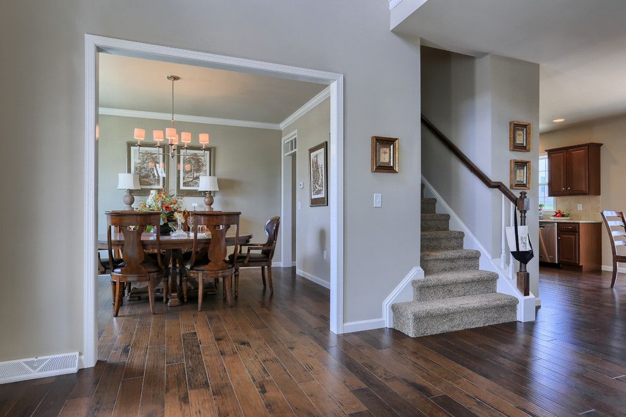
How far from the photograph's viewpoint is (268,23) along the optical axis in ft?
9.44

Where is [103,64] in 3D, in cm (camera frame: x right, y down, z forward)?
(-223, -153, 402)

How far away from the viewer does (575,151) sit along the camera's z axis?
22.2 ft

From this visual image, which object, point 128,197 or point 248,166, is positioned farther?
point 248,166

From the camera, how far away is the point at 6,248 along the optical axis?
225 centimetres

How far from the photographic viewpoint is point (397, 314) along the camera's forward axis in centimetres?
318

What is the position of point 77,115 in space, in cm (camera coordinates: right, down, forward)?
(-150, -59, 240)

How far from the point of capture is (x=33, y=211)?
7.59 ft

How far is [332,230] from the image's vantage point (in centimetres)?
312

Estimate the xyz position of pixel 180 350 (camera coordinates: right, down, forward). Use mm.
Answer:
(-944, 1016, 2688)

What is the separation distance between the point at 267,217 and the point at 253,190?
53cm

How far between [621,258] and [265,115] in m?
5.55

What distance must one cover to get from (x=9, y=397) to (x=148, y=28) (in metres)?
2.36

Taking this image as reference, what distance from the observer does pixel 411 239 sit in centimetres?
337

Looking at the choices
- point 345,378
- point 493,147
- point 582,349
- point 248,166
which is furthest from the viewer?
point 248,166

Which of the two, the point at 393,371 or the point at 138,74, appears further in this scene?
the point at 138,74

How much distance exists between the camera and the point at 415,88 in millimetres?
3395

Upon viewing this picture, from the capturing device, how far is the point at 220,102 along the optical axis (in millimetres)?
5426

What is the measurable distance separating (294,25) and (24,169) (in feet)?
6.94

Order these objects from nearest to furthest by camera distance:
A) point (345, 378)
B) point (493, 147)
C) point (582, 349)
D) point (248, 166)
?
point (345, 378)
point (582, 349)
point (493, 147)
point (248, 166)

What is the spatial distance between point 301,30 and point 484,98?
2098 mm

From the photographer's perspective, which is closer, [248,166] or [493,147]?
[493,147]

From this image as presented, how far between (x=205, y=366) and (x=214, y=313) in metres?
1.28
